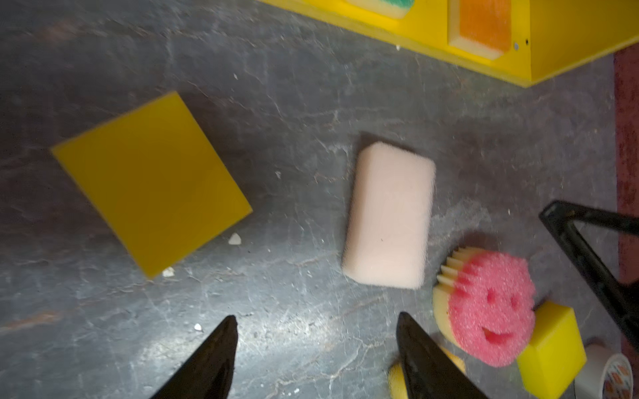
### Which side of the yellow base tier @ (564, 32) do I nudge, right or left, so it ends up closer to the middle of the image?
right

### Imagine looking back at the camera from the far side of the scene. Would the green sponge @ (398, 13) be on your left or right compared to the yellow base tier?
right

### Sweeping the small yellow sponge @ (551, 360) away from the white sponge @ (387, 237) means moving it which way in the image, left or right?
right

### Seen from the camera, to align the gripper with the small yellow sponge @ (551, 360), should I move the small yellow sponge @ (551, 360) right or left?
left

